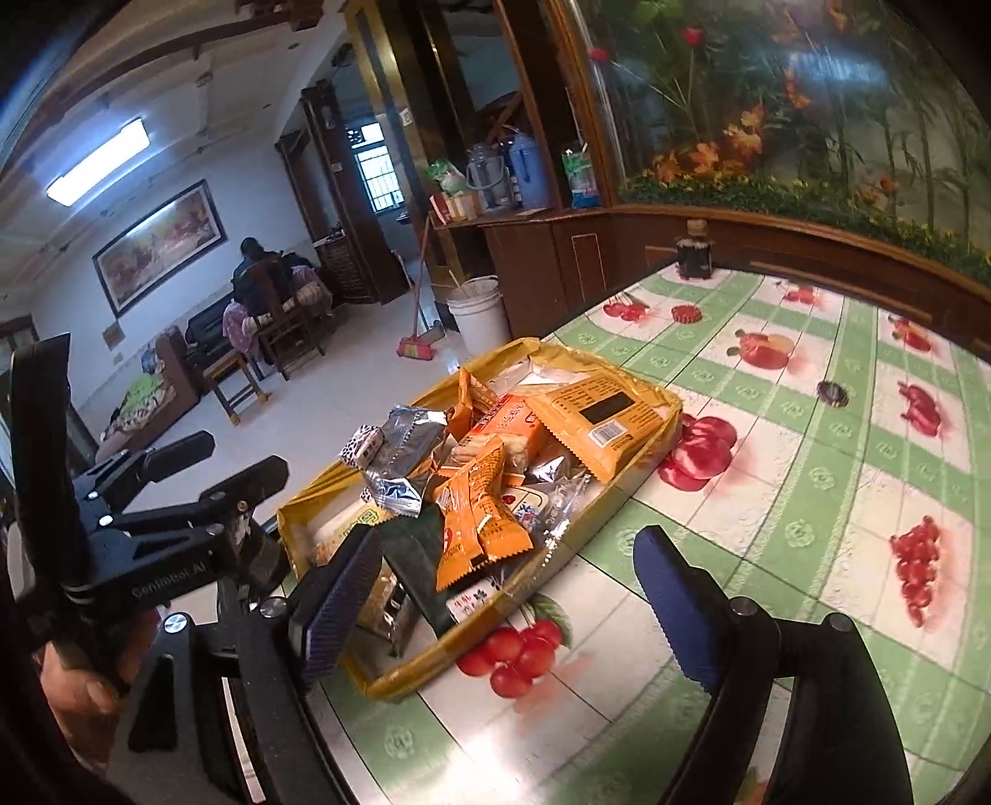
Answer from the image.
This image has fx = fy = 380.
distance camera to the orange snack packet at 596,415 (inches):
10.4
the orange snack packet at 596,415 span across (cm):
7.1
